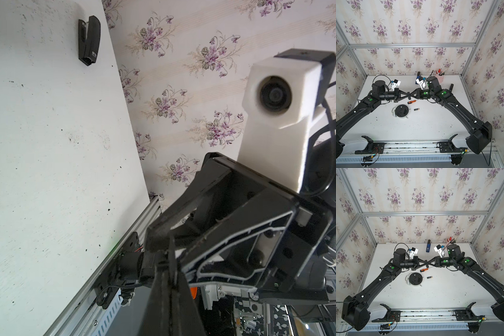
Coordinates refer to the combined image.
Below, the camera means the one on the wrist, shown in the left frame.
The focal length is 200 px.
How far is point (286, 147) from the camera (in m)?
0.13
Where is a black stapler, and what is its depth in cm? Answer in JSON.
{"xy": [89, 41], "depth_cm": 47.7}
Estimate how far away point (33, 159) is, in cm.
34.6
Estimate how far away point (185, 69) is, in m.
0.68
